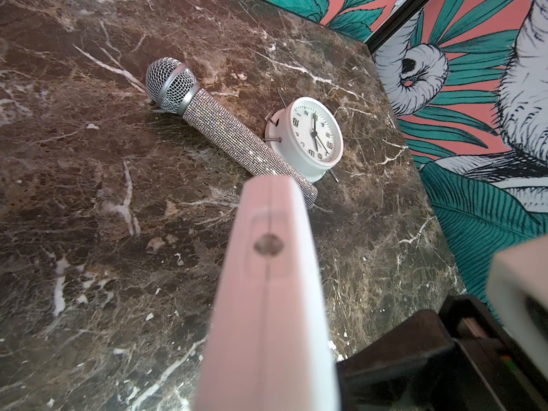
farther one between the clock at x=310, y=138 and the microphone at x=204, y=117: The clock
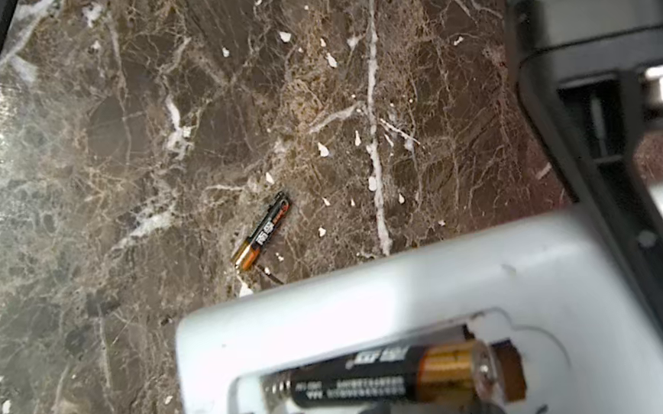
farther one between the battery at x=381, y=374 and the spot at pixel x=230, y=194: The spot at pixel x=230, y=194
